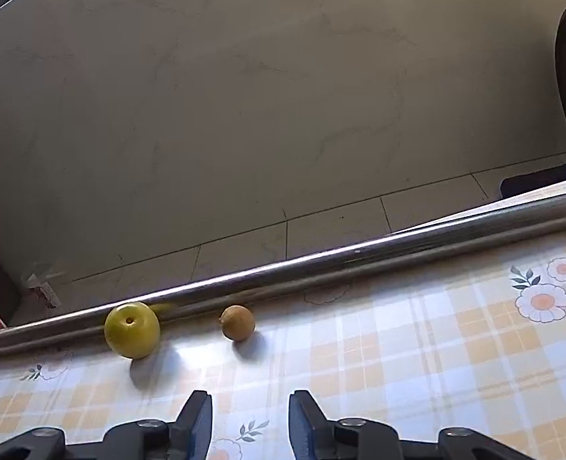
The picture puts the surface at column 443, row 106 at a depth of 129 cm.
The depth at the long metal pole at column 376, row 258 is 37 cm.
The small brown fruit at column 237, row 322 sits 35 cm from the camera.
From the lens, the surface at column 200, row 55 is about 125 cm away.
Comparing how far the green-yellow round fruit at column 132, row 330 and the surface at column 267, row 66 are from the camera, the farther is the surface at column 267, row 66.
